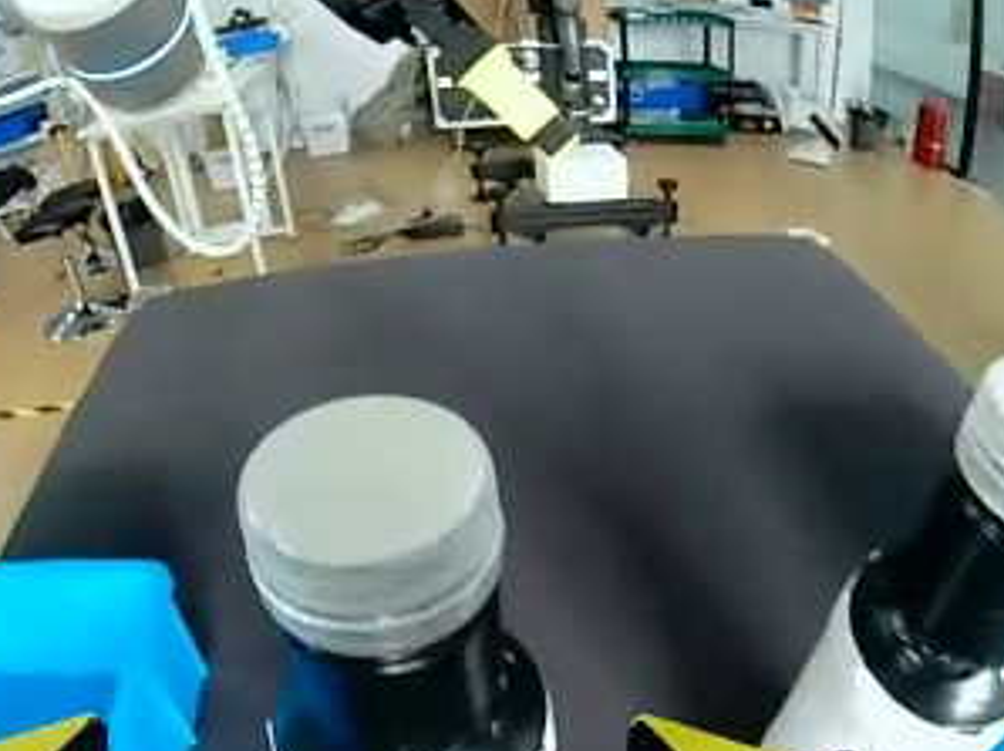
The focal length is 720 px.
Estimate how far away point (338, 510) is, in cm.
9.8
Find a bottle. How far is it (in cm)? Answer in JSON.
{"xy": [914, 685], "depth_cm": 12.8}
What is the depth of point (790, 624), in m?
0.295
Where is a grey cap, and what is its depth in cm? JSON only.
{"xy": [365, 500], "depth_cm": 9.9}
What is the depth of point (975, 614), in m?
0.113
